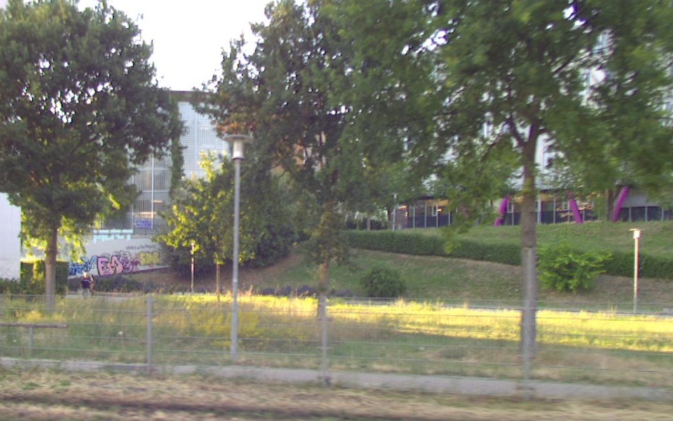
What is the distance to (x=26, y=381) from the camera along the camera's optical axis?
29.4 ft

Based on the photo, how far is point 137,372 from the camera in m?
10.0

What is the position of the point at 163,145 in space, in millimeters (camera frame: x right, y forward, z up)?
(-5957, 23718, 2201)

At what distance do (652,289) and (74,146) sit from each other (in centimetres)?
3721

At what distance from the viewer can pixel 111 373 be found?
9.86m

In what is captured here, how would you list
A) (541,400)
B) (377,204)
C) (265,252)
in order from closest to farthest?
(541,400)
(377,204)
(265,252)

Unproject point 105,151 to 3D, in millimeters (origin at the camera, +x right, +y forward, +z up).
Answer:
(-7369, 21779, 1895)

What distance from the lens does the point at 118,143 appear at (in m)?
22.3

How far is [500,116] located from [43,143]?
44.7ft

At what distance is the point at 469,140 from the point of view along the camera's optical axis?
53.6ft

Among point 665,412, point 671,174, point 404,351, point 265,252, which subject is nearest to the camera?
point 665,412

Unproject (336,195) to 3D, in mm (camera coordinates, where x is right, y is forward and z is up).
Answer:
(-58, 19761, 403)

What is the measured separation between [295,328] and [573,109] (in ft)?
25.3

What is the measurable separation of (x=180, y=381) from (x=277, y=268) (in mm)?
50850

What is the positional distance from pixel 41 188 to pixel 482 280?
35563 mm

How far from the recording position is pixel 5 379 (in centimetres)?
933

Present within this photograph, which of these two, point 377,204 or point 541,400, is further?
point 377,204

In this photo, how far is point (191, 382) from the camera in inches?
372

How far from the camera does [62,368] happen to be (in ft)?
33.1

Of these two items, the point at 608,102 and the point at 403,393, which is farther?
the point at 608,102

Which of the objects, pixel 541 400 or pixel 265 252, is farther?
pixel 265 252

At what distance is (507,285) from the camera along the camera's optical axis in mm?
50411

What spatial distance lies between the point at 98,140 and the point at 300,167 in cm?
724
